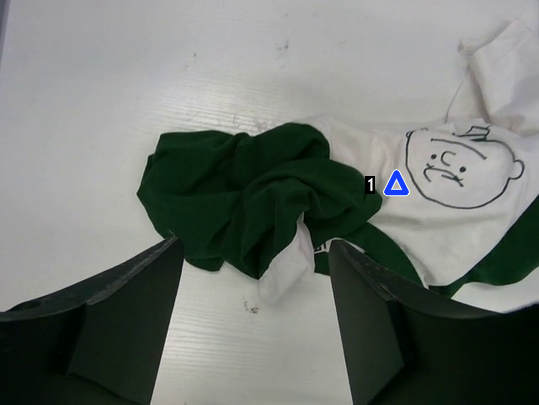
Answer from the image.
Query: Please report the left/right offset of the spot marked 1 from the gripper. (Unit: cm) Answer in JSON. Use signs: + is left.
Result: {"left_cm": -12.0}
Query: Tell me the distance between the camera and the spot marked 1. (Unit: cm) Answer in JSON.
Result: {"result_cm": 29.2}
